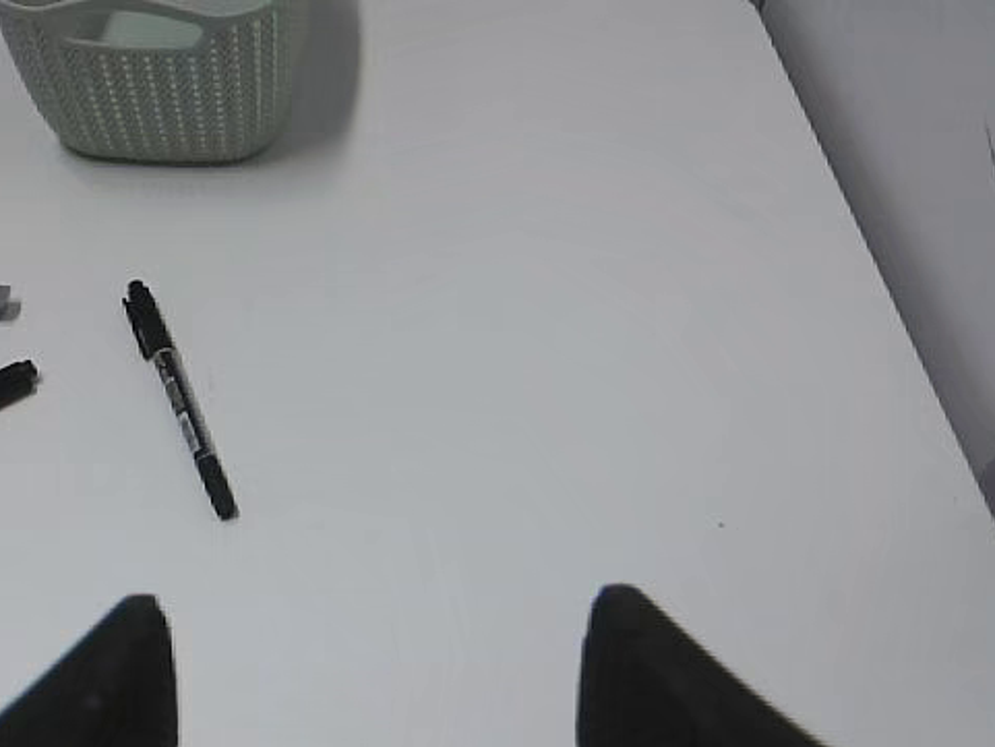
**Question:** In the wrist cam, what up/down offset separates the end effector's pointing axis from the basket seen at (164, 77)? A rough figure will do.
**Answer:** Around 4 cm up, I think.

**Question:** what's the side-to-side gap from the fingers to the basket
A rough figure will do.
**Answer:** 10 cm to the left, more or less.

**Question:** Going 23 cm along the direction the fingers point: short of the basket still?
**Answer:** yes

